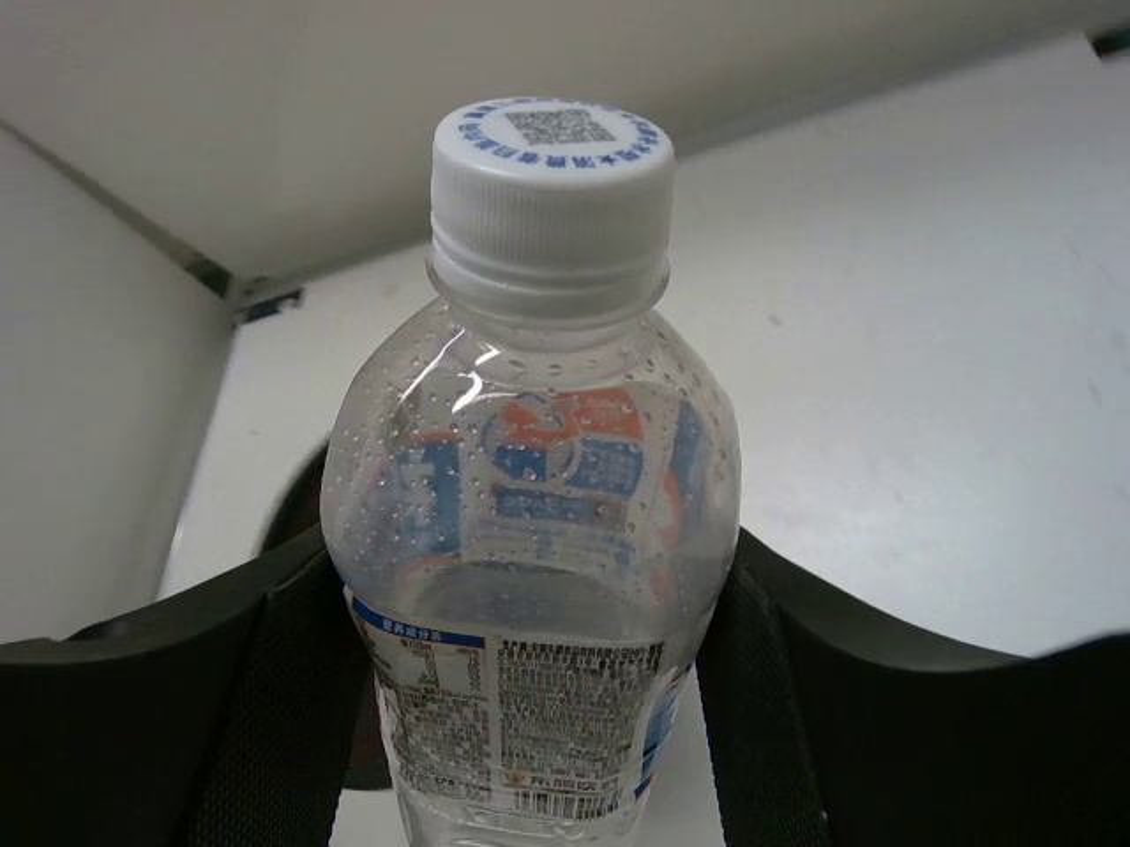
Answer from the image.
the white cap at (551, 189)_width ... 0.031m
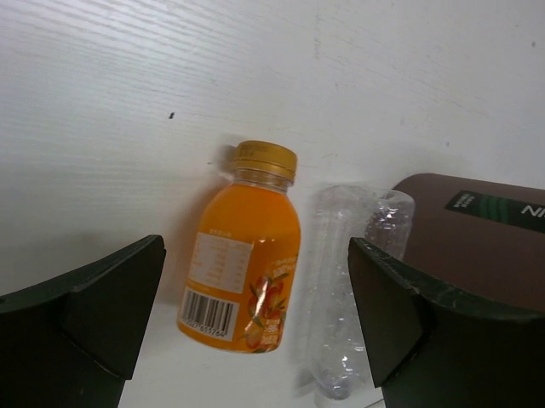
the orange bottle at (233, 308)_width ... 0.056m
